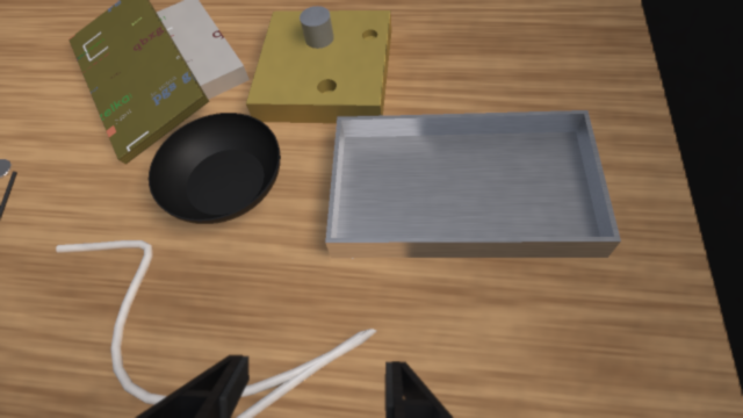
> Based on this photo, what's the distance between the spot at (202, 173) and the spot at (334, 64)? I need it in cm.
around 13 cm
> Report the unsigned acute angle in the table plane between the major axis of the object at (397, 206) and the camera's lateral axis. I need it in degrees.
around 2°
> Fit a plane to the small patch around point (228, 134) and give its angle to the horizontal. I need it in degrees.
around 46°
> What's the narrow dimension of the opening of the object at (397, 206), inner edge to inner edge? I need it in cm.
around 9 cm
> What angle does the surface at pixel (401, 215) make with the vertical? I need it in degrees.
around 90°
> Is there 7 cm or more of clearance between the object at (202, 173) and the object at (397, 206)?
no
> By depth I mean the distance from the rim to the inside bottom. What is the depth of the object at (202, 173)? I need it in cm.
around 2 cm
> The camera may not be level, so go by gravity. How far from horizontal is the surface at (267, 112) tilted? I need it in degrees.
around 90°
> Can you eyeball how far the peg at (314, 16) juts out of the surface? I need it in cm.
around 2 cm
